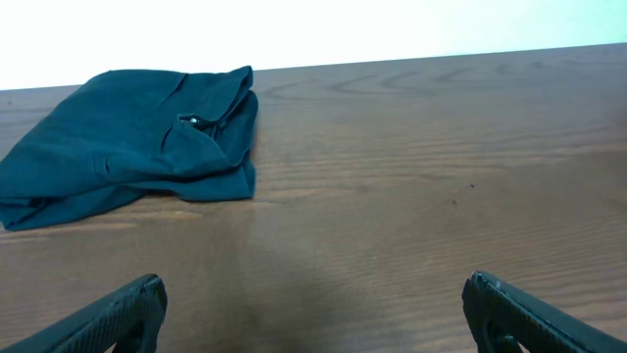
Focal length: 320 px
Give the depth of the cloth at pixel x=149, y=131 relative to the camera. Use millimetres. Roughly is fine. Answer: Around 342 millimetres
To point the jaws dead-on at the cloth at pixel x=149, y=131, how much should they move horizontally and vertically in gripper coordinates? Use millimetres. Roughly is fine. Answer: Left by 180 millimetres; down by 35 millimetres
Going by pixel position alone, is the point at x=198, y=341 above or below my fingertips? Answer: Below
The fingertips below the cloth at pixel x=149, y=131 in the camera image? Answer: Yes
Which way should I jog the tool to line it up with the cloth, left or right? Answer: Left
